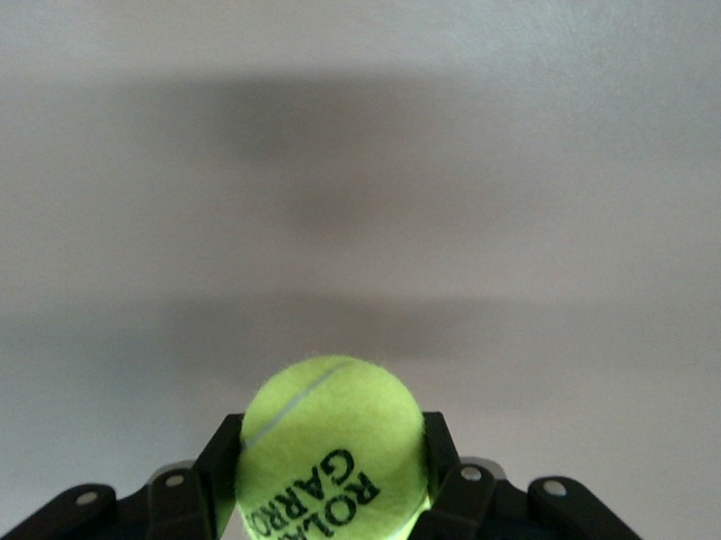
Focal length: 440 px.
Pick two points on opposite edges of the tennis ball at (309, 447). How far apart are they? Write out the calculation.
True size ≈ 5.5 cm
Endpoints: (241, 447), (424, 447)
Size in pixels = 424 - 241 = 183 px
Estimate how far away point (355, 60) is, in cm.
17.2
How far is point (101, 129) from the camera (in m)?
0.191
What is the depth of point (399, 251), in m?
0.205
